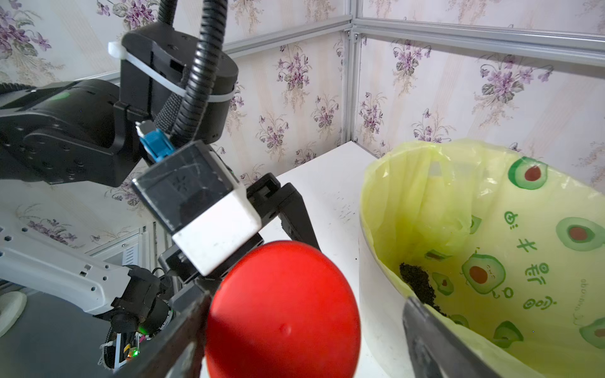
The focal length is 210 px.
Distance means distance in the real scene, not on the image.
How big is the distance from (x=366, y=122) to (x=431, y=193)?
0.52 meters

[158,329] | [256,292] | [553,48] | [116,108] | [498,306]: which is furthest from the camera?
[158,329]

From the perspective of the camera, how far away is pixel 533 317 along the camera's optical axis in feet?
0.84

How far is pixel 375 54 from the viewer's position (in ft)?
2.17

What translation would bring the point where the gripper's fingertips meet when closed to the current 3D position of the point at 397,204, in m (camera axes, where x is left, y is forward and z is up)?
(-0.151, 0.251, 0.025)

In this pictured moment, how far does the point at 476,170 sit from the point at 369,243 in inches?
8.36

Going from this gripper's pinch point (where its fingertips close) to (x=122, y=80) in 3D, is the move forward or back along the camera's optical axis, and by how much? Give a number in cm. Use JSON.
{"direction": "forward", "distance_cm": 5.1}

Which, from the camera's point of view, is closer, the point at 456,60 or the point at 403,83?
the point at 456,60

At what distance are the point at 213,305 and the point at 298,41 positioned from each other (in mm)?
709

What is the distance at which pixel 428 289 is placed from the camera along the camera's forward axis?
1.419 feet

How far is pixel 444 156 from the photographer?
30.4 centimetres

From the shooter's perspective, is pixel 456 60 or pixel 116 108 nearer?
pixel 116 108

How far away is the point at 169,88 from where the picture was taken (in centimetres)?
13.9

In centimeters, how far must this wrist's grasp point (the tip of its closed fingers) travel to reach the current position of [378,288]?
15.4

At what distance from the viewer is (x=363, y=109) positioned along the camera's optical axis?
0.79 metres

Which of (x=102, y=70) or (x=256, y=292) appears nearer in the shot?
(x=256, y=292)

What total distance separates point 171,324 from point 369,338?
38.0 centimetres

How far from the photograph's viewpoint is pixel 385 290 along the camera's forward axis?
20.4 centimetres

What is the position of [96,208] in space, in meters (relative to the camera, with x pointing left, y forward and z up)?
(0.571, 0.580, -0.053)

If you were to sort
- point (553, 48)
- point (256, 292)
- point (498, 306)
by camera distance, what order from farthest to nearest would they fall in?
1. point (553, 48)
2. point (498, 306)
3. point (256, 292)

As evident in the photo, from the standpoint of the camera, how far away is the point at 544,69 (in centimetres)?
39.1

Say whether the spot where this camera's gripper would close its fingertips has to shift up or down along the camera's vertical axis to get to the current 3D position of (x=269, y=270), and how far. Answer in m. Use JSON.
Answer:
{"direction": "up", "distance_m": 0.021}

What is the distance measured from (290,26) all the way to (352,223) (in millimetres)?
547

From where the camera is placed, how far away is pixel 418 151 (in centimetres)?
31.7

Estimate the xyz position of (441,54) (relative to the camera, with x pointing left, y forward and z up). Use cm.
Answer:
(-33.1, 51.2, 29.9)

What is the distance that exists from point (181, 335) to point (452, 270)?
457 millimetres

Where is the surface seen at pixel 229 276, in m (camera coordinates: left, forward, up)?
(0.029, 0.082, -0.032)
